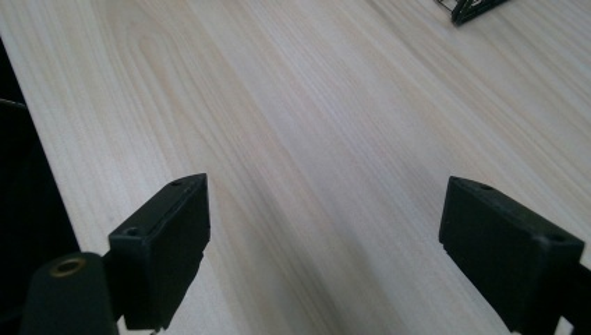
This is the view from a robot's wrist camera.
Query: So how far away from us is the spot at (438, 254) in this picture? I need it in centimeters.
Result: 14.1 cm
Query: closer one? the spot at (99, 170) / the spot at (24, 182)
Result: the spot at (99, 170)
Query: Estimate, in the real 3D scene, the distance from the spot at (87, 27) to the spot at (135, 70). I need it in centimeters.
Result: 4.7 cm
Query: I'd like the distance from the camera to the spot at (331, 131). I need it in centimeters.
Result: 16.1 cm
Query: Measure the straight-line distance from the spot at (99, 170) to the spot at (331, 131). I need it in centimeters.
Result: 12.0 cm
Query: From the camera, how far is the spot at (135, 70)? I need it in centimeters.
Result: 17.2 cm
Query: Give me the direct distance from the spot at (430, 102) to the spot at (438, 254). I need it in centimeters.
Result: 8.2 cm
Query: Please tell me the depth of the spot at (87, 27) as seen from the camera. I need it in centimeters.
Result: 18.3 cm
